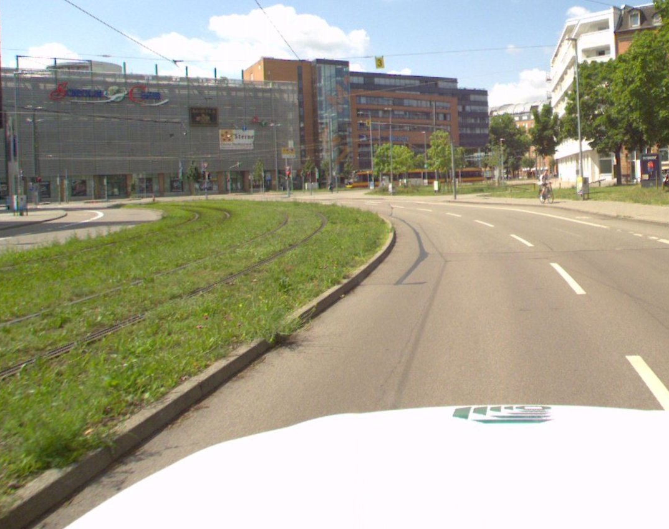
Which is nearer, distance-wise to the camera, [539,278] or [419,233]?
[539,278]

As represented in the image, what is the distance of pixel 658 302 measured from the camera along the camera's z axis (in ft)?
22.4

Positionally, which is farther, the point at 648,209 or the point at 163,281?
the point at 648,209

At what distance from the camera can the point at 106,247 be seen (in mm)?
18900

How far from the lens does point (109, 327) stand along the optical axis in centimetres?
706

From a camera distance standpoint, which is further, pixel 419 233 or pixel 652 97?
pixel 652 97

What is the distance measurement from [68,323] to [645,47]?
27706 mm

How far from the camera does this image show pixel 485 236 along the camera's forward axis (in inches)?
663

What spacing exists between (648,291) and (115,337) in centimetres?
628

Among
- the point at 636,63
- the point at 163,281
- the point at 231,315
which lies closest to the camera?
the point at 231,315

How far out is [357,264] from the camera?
35.9 feet

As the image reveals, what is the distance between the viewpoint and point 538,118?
37.1 m

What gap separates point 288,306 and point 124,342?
5.29 ft

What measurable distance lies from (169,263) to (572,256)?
7733 mm

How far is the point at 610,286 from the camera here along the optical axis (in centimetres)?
811

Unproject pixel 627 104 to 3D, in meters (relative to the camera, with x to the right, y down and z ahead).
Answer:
(15.54, -8.21, 28.83)

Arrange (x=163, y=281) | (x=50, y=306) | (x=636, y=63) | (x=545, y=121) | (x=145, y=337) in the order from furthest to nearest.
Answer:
(x=545, y=121) > (x=636, y=63) > (x=163, y=281) > (x=50, y=306) > (x=145, y=337)

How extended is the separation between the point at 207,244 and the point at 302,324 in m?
10.4

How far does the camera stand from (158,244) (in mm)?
18171

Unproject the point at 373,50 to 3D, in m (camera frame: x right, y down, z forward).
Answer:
(1.46, -7.45, 21.07)

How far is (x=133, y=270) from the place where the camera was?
38.4 ft

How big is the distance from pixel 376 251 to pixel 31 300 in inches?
234

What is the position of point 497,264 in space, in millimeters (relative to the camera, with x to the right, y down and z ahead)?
(3023, 32, 10878)
